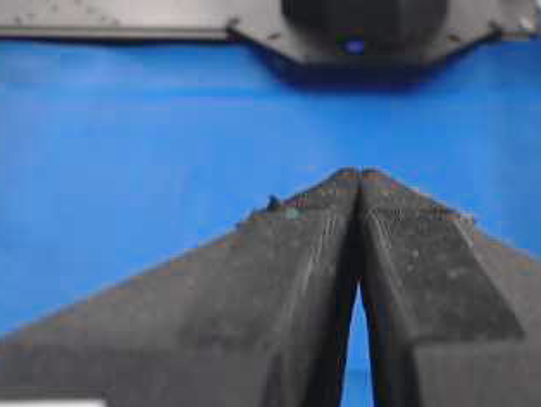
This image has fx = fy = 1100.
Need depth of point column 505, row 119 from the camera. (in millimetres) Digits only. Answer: 711
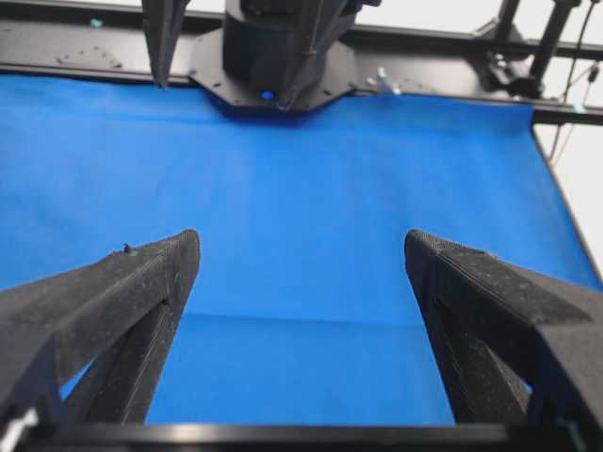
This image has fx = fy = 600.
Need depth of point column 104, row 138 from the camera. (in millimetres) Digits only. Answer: 635
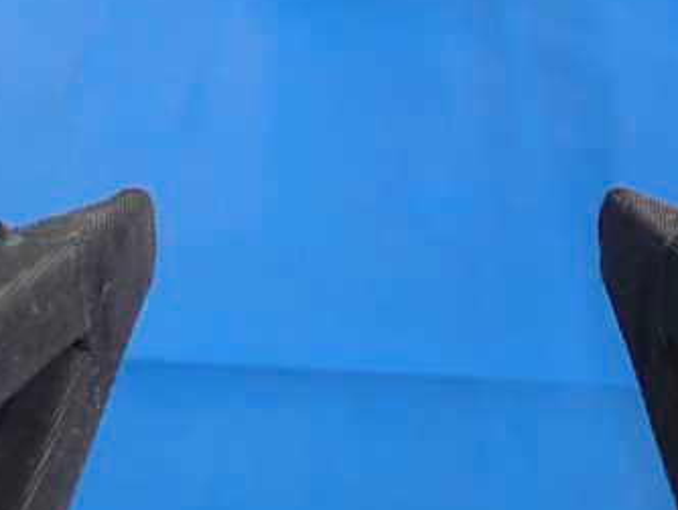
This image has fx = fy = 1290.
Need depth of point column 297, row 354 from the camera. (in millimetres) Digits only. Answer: 503
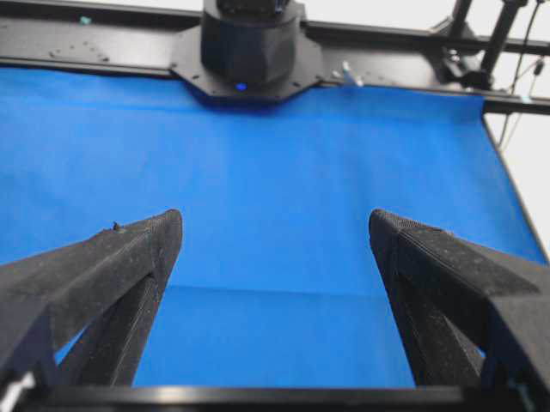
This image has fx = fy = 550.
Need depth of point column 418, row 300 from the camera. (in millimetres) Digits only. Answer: 136
